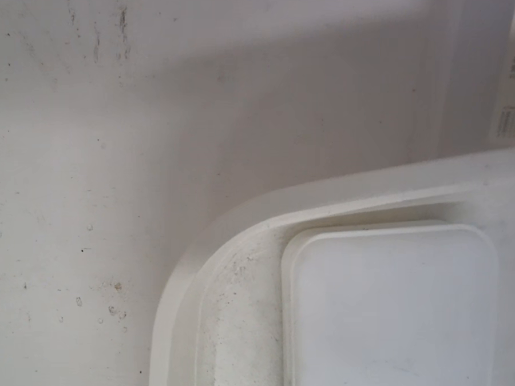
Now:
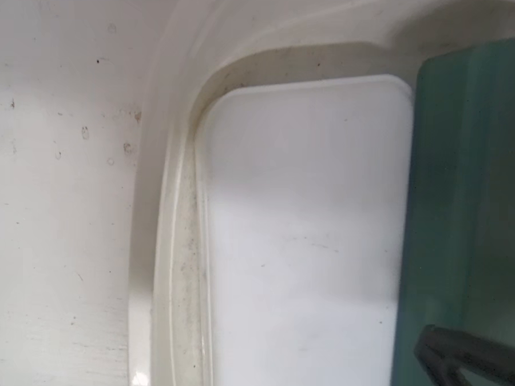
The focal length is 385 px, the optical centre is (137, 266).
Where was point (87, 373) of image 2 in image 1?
out of view
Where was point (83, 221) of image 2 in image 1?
[85, 366]
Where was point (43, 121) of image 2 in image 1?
[47, 296]
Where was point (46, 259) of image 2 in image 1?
out of view
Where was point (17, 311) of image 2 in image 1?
out of view
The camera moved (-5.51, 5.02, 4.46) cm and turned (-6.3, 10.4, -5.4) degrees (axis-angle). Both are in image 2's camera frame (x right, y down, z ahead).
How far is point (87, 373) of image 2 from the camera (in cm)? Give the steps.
Match in image 1: out of view, so can't triangulate
Depth by eye ~ 22.2 cm
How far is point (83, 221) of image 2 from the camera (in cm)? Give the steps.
Match in image 1: (85, 366)
Lens distortion: small, but non-square pixels can throw off triangulation
Depth by eye ~ 19.9 cm
